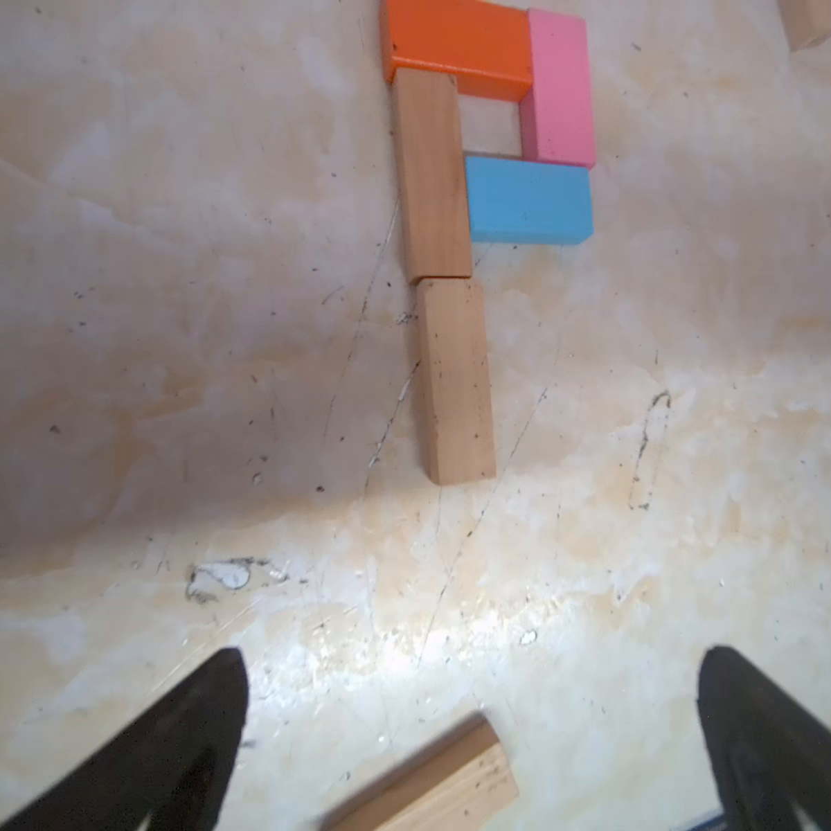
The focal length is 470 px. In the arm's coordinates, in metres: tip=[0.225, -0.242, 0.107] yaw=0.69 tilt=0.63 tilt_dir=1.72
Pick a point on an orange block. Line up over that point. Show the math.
Orange block: pixel (466, 39)
Where the gripper would land: (385, 562)
Gap right in the image ≈ 0.027 m
Gap up in the image ≈ 0.196 m
Image right, in the arm's axes = (cos(yaw), sin(yaw)) = (cos(0.69), sin(0.69)) = (0.771, 0.637)
Image up, in the arm's axes = (-sin(yaw), cos(yaw)) = (-0.637, 0.771)
Move = gap right × image right + gap up × image up = 0.027 × (0.771, 0.637) + 0.196 × (-0.637, 0.771) = (-0.104, 0.168) m
Target = tip + move = (0.225, -0.242) + (-0.104, 0.168) = (0.121, -0.074) m
Length of the move = √((-0.104)² + 0.168²) = 0.198 m
Lined up before moving (within 0.02 m)? 0.198 ≥ 0.02, so no
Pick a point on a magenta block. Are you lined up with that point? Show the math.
Magenta block: pixel (558, 102)
Where the gripper would land: (385, 562)
Gap right in the image ≈ 0.069 m
Gap up in the image ≈ 0.181 m
Image right, in the arm's axes = (cos(yaw), sin(yaw)) = (cos(0.69), sin(0.69)) = (0.771, 0.637)
Image up, in the arm's axes = (-sin(yaw), cos(yaw)) = (-0.637, 0.771)
Move = gap right × image right + gap up × image up = 0.069 × (0.771, 0.637) + 0.181 × (-0.637, 0.771) = (-0.062, 0.184) m
Target = tip + move = (0.225, -0.242) + (-0.062, 0.184) = (0.163, -0.058) m
Length of the move = √((-0.062)² + 0.184²) = 0.194 m
Lined up (within 0.02 m)? 0.194 ≥ 0.02, so no
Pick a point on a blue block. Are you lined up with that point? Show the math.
Blue block: pixel (530, 203)
Where the gripper would land: (385, 562)
Gap right in the image ≈ 0.057 m
Gap up in the image ≈ 0.138 m
Image right, in the arm's axes = (cos(yaw), sin(yaw)) = (cos(0.69), sin(0.69)) = (0.771, 0.637)
Image up, in the arm's axes = (-sin(yaw), cos(yaw)) = (-0.637, 0.771)
Move = gap right × image right + gap up × image up = 0.057 × (0.771, 0.637) + 0.138 × (-0.637, 0.771) = (-0.044, 0.143) m
Target = tip + move = (0.225, -0.242) + (-0.044, 0.143) = (0.181, -0.099) m
Length of the move = √((-0.044)² + 0.143²) = 0.150 m
Lined up (within 0.02 m)? 0.150 ≥ 0.02, so no
